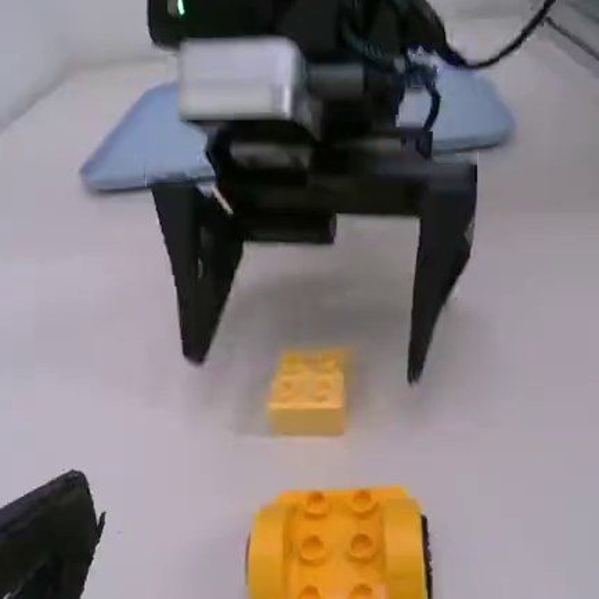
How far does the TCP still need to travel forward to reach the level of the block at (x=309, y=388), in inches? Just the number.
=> 5.1
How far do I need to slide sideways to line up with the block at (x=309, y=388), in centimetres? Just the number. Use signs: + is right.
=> -2.2
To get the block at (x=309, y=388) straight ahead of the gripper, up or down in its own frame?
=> down
